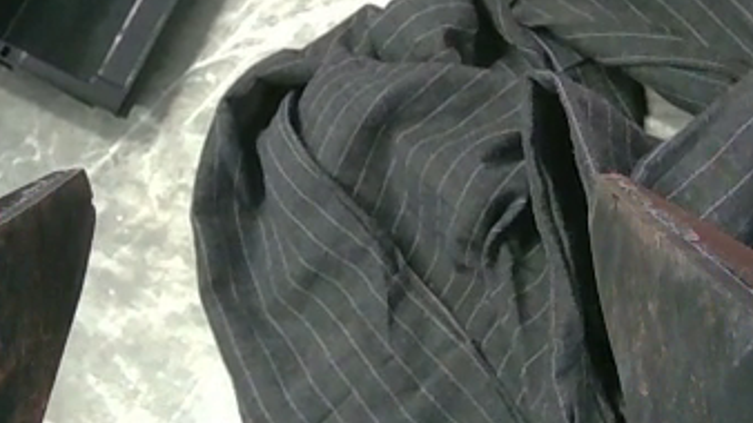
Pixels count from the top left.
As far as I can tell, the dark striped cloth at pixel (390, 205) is 15.8 inches from the camera.
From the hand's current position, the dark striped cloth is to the right.
